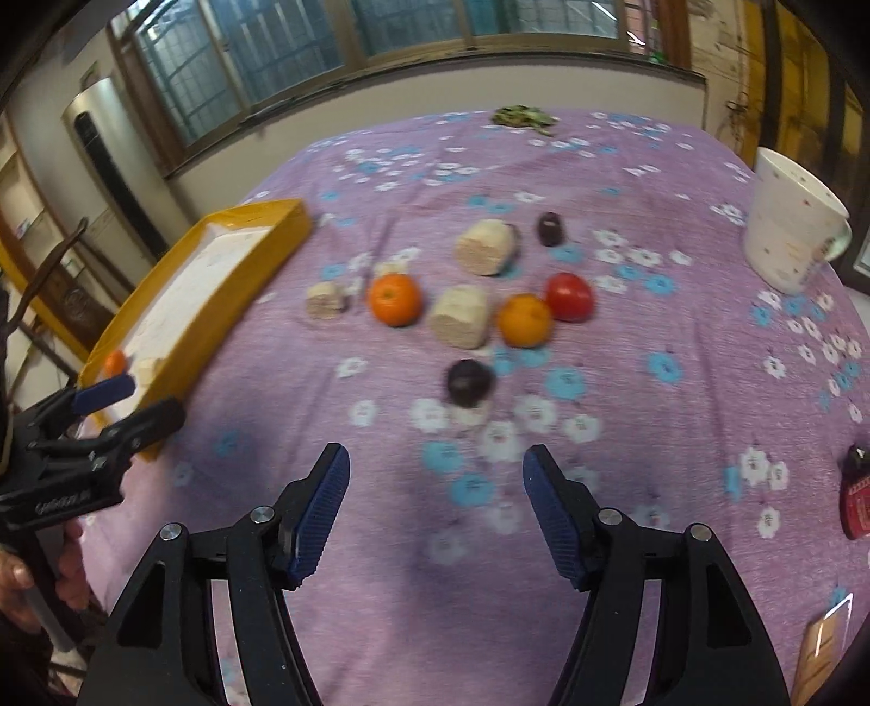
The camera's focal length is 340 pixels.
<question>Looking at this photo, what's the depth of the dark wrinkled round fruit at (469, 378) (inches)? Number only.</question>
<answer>7</answer>
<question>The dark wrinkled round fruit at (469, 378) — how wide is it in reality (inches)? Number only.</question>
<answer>1</answer>
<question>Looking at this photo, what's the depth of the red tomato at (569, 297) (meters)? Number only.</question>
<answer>0.18</answer>
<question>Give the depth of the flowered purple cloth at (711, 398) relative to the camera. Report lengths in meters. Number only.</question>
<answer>0.14</answer>
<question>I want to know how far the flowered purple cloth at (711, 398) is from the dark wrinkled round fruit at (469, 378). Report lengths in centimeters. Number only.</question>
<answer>14</answer>
